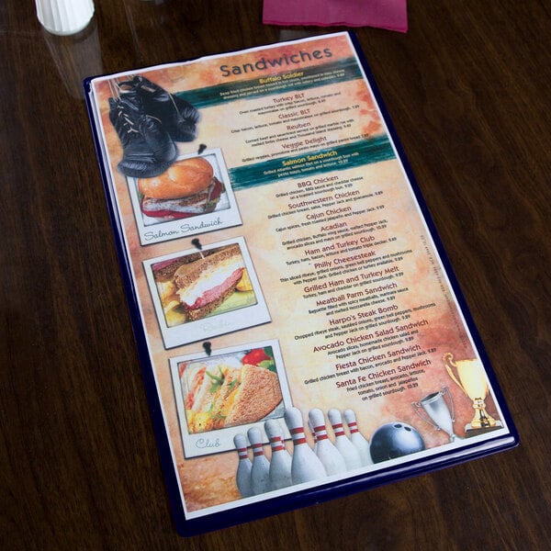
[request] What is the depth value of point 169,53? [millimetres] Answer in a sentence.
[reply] In this image, the depth of point 169,53 is roughly 795 mm.
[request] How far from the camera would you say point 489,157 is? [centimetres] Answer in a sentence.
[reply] Seen from the camera, point 489,157 lies at a depth of 75.7 cm.
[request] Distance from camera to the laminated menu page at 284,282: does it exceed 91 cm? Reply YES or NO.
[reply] NO.
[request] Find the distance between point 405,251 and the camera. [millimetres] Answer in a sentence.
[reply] The distance between the lens and point 405,251 is 710 mm.
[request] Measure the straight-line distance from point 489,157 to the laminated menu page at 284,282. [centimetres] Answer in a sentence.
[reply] The laminated menu page at 284,282 lies at a distance from point 489,157 of about 19.9 cm.
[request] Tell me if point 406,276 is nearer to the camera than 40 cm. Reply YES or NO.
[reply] NO.
